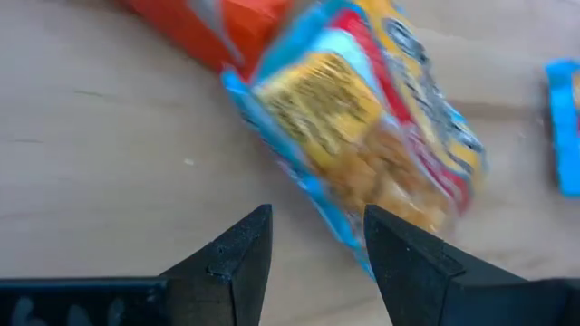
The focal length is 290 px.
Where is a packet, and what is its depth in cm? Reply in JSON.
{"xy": [363, 136], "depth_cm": 10.7}
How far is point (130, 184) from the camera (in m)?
0.12
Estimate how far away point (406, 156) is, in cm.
11.4
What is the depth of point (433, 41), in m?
0.19
